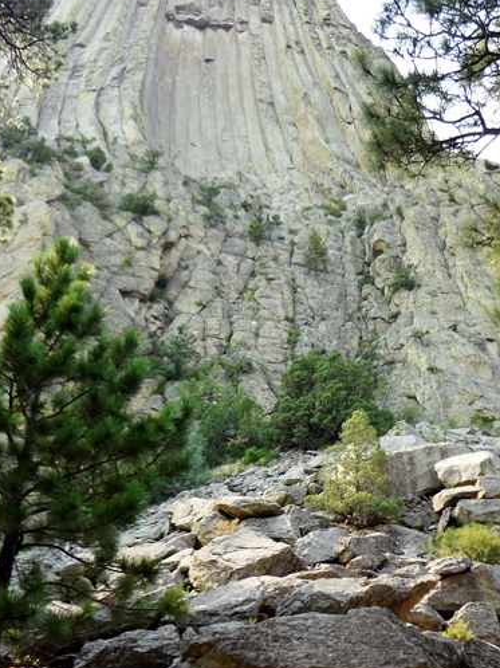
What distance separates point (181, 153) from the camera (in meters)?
43.4

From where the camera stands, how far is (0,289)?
23413 mm

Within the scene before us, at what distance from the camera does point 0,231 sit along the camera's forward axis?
824 centimetres

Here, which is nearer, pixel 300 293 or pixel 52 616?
pixel 52 616

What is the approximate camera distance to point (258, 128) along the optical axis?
46.3 m

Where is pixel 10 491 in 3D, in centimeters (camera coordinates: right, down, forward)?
(-169, 111, 407)

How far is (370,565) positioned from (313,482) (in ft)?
17.7

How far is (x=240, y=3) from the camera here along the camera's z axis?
54.9 m

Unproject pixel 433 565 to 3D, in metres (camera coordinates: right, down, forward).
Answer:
(2.28, 2.88, 7.38)

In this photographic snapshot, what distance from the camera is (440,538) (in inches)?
384

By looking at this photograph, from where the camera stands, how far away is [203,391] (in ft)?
80.8

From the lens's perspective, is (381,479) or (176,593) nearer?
(176,593)

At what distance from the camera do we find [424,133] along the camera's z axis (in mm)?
5780

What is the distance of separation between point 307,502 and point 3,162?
25917 millimetres

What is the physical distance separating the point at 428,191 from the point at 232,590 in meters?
34.1

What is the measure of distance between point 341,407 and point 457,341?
10.9 metres

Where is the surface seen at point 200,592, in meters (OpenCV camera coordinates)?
(-0.57, 2.94, 6.66)

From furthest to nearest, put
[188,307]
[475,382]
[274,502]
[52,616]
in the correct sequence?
[188,307] > [475,382] > [274,502] > [52,616]

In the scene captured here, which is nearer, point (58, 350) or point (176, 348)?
point (58, 350)

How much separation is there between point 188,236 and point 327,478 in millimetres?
24697

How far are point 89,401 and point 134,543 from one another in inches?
278

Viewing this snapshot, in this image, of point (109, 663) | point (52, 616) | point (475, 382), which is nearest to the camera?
point (52, 616)

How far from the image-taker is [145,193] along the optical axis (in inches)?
1386
